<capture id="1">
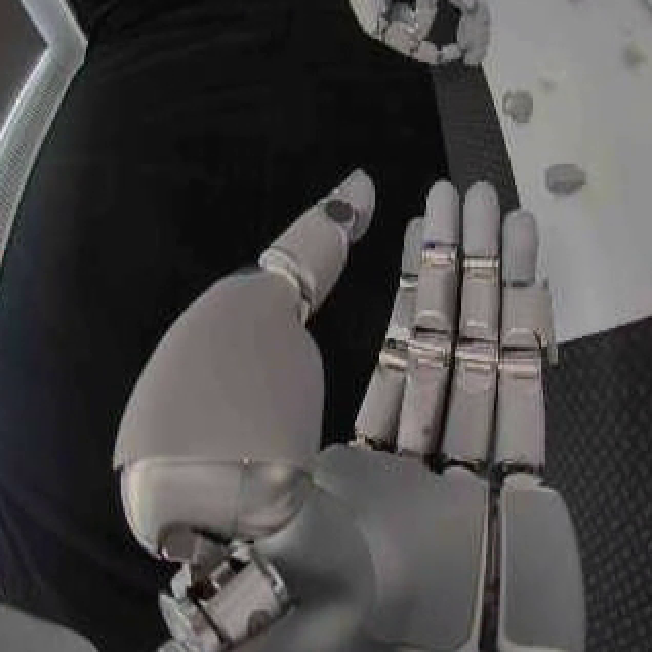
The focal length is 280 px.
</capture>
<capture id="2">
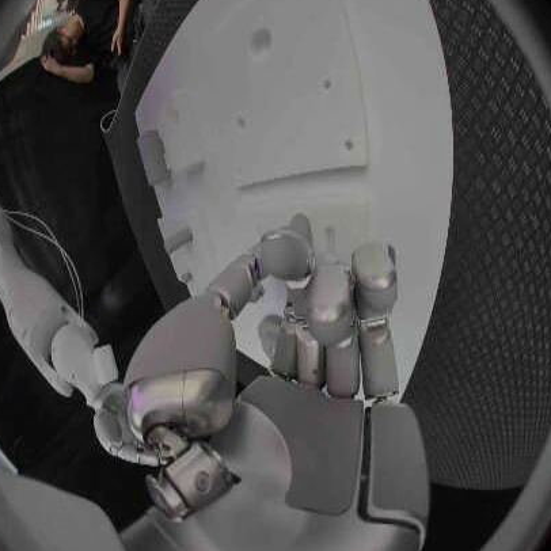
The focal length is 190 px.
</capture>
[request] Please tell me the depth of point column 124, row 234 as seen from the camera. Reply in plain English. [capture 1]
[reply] Depth: 25.8 inches.
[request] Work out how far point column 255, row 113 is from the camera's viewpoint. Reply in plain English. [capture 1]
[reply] I'd say 27.7 inches.
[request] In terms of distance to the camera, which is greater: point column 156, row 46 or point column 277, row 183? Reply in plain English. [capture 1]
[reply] Point column 156, row 46 is farther.
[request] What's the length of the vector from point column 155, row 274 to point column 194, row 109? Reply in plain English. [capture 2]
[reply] Approximately 17.6 inches.
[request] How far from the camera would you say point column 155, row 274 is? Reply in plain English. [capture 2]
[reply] Depth: 18.7 inches.
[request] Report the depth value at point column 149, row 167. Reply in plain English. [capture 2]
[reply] The camera is 7.3 inches from point column 149, row 167.
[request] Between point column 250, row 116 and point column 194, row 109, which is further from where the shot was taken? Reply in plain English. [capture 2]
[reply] It would be point column 194, row 109.
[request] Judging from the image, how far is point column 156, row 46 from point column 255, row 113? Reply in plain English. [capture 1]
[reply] roughly 25.2 inches
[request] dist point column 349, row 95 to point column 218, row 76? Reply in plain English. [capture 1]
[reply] Somewhere around 17.9 inches.
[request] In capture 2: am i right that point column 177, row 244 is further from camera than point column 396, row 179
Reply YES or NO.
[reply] YES
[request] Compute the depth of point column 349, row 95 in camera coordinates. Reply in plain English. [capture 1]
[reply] About 27.3 inches from the camera.
